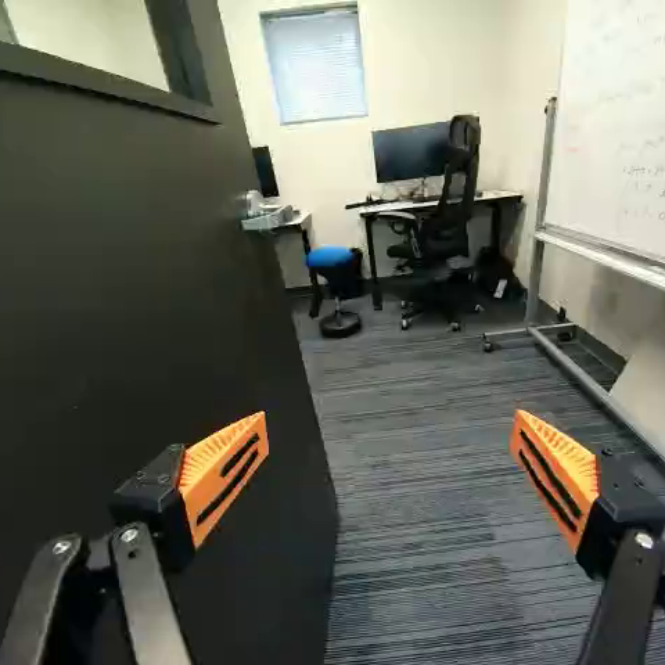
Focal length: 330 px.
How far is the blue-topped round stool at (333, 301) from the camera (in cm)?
228.8
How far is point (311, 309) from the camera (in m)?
2.88
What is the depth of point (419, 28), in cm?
237.5
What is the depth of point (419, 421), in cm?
153.4
